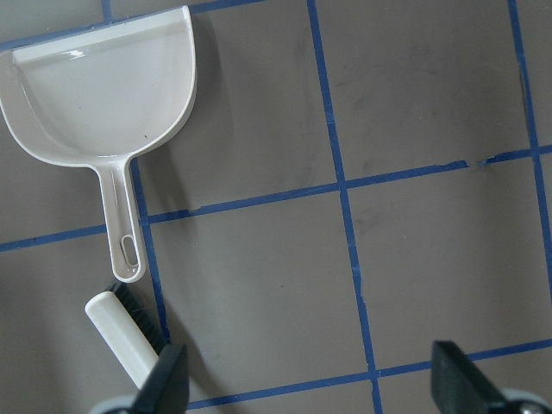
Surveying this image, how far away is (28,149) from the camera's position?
0.433 meters

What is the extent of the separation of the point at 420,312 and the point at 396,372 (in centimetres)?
8.1

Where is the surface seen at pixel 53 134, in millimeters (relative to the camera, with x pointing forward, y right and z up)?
(481, -275, 84)

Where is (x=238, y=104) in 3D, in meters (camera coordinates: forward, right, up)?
(0.479, -0.051, 0.120)

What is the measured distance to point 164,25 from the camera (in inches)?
18.42

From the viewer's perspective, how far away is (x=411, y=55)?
0.475 metres

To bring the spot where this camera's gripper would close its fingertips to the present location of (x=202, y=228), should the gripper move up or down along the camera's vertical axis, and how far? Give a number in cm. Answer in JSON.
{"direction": "up", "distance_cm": 3.1}

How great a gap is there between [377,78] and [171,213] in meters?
0.297

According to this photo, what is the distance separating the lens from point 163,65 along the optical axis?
1.553 ft

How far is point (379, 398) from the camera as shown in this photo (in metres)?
0.497

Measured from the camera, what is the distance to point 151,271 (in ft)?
1.605

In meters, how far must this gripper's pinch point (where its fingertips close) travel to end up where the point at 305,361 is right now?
0.362

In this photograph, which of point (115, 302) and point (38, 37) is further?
point (38, 37)

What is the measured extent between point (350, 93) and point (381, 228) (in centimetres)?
16.7

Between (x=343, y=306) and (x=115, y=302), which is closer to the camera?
(x=115, y=302)

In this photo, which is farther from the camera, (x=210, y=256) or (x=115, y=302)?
(x=210, y=256)

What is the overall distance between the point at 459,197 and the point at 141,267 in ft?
1.225

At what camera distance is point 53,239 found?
1.599 feet

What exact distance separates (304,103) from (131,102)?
20.7cm

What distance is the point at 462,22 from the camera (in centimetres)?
47.3

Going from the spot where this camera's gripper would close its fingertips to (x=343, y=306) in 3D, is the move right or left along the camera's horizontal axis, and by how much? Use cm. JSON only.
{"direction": "right", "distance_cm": 6.6}

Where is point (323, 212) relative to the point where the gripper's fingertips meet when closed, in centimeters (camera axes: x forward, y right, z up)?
(32.6, 4.0, 5.0)

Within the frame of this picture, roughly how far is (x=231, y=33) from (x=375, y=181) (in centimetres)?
24.7

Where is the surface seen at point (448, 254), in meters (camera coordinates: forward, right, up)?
(0.488, 0.204, -0.061)

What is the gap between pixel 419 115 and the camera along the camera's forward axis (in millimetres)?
479
